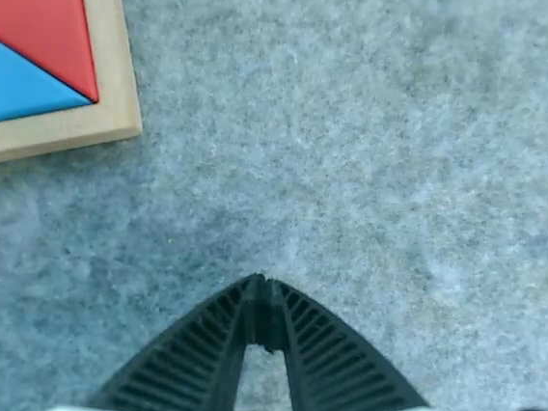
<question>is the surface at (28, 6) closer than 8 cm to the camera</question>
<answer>nope</answer>
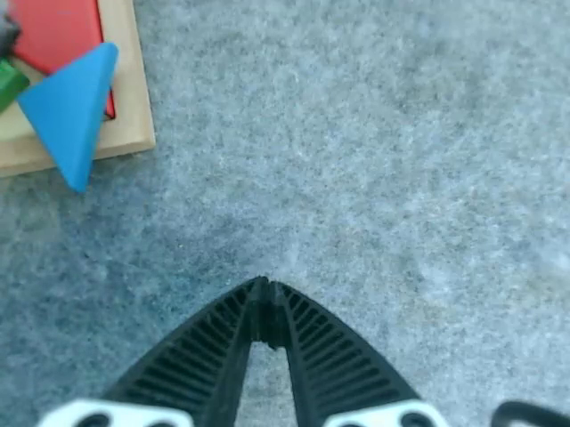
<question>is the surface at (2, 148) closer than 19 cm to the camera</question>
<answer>yep</answer>
